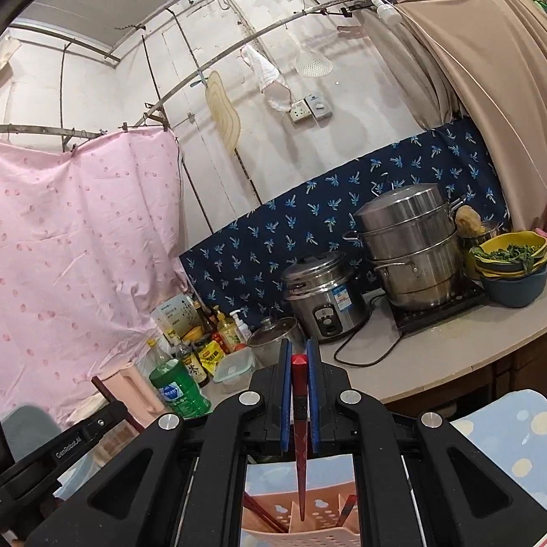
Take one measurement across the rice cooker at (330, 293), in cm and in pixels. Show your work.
Real span: about 21.5 cm
Edge pixels: (292, 307), (355, 285)
Span in the image = sqrt((355 - 292)^2 + (307 - 285)^2) = 67 px
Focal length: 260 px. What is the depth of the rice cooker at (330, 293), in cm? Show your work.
Depth = focal length * real span / span in the image = 260 * 21.5 / 67 = 83.4 cm
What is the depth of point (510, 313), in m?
0.509
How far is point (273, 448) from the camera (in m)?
0.063
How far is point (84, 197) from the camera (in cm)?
72.1
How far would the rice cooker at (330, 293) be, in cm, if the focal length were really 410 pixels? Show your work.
Depth = focal length * real span / span in the image = 410 * 21.5 / 67 = 131.6 cm
